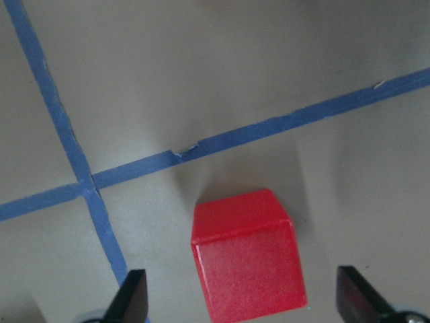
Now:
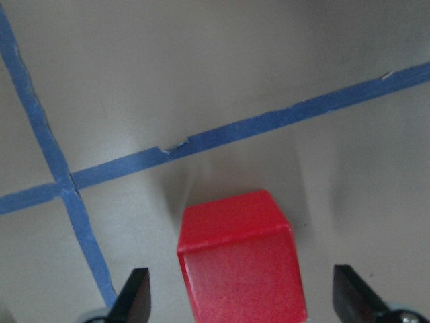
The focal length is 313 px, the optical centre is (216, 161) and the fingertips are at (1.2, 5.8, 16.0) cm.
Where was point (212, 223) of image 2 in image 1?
[221, 219]
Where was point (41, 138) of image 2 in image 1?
[65, 142]
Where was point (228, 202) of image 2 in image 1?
[235, 200]
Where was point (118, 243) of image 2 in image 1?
[135, 238]
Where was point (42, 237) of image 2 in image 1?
[65, 233]
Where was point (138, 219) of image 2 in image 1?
[153, 215]
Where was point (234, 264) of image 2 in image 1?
[242, 254]
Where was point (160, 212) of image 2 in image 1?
[173, 209]
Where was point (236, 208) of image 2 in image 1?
[242, 205]
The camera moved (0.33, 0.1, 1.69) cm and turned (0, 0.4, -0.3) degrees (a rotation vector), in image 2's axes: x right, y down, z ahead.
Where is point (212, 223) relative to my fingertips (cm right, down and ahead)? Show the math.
Match in image 1: (221, 219)
Lens distortion: small
Without the rotation = (221, 219) rotated by (0, -0.4, 0.3) degrees = (219, 219)
Disparity in x = 219 - 212 = 7 px, too small to triangulate
Depth ≈ 14.4 cm
Right of the camera = (x - centre x) · depth / focal length = (212 - 216) · 14.4 / 313 = -0.2 cm
Down from the camera = (y - centre y) · depth / focal length = (223 - 161) · 14.4 / 313 = 2.9 cm
Offset = (right, down, depth) - fingertips = (-0.2, 2.9, 14.4) - (1.2, 5.8, 16.0) = (-1.4, -2.9, -1.6) cm
If I closed now, would that point be between the fingertips? no
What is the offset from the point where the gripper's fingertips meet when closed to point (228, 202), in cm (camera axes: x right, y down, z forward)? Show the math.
Match in image 1: (235, 200)
Lens distortion: small
Without the rotation = (235, 200) rotated by (0, -0.4, 0.3) degrees = (233, 200)
Disparity in x = 233 - 228 = 5 px, too small to triangulate
Depth ≈ 16.5 cm
Right of the camera = (x - centre x) · depth / focal length = (228 - 216) · 16.5 / 313 = 0.6 cm
Down from the camera = (y - centre y) · depth / focal length = (202 - 161) · 16.5 / 313 = 2.2 cm
Offset = (right, down, depth) - fingertips = (0.6, 2.2, 16.5) - (1.2, 5.8, 16.0) = (-0.6, -3.6, 0.5) cm
If I closed now, would that point be between the fingertips? no
